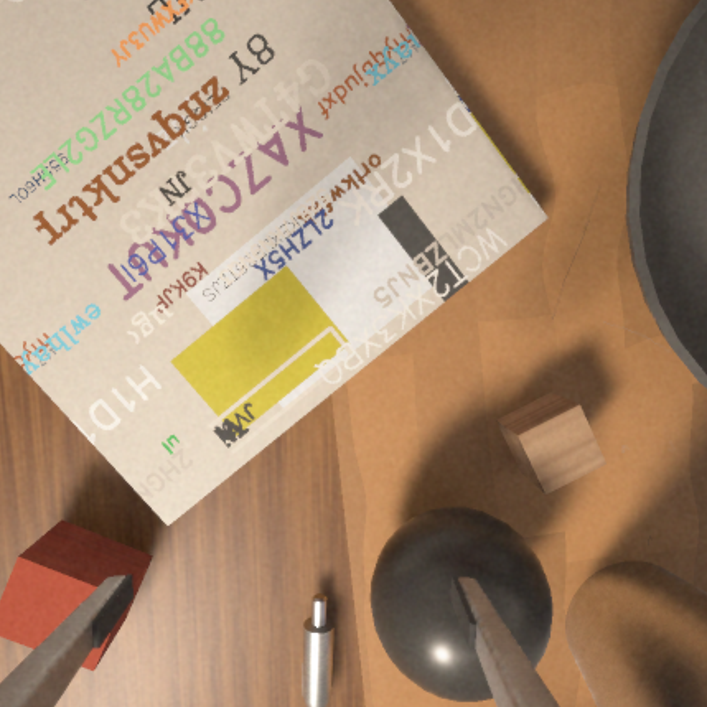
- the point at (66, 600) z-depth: 6.6 in.
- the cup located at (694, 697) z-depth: 5.3 in.
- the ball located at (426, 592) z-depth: 5.9 in.
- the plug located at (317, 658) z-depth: 7.5 in.
